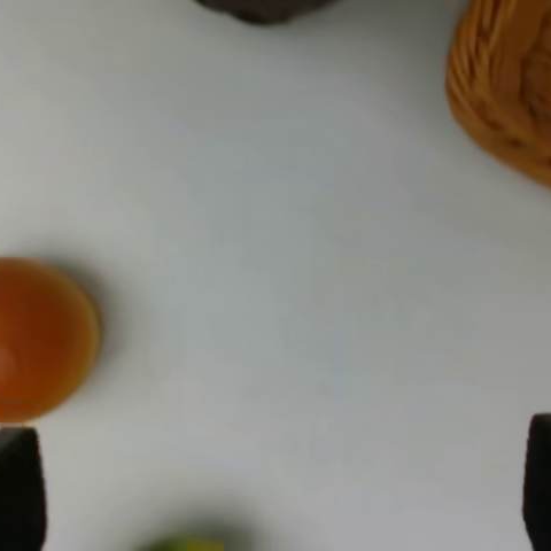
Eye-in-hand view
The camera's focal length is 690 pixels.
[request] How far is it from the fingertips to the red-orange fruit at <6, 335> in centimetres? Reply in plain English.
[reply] Around 14.8 cm, I'd say.
